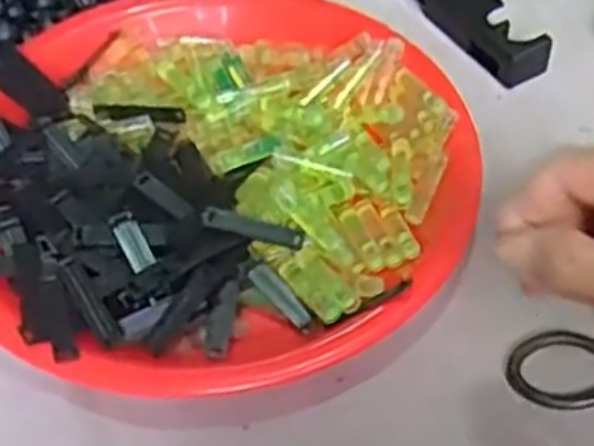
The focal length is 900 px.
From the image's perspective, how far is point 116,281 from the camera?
419 mm

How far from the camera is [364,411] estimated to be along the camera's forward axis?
395mm

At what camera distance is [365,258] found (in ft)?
1.44

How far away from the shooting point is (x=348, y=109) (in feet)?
1.65

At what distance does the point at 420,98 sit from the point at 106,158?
16.1 cm

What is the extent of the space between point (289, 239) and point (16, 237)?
124 mm

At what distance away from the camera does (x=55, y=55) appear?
531 millimetres

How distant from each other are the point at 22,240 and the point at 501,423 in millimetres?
233

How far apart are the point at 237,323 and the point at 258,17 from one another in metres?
0.20

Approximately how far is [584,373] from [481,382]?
4.7 cm

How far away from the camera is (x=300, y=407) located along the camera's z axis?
401mm

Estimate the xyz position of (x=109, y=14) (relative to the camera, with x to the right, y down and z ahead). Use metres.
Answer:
(-0.101, -0.113, 0.546)

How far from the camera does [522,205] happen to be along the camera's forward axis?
0.32m

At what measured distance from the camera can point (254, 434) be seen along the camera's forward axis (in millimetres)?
394

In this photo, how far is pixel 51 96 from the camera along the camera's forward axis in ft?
1.66

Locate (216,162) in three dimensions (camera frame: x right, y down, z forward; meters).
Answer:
(-0.039, -0.029, 0.483)

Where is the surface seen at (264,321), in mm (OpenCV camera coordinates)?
(-14, 46, 425)

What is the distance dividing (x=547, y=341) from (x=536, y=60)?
18.6 cm
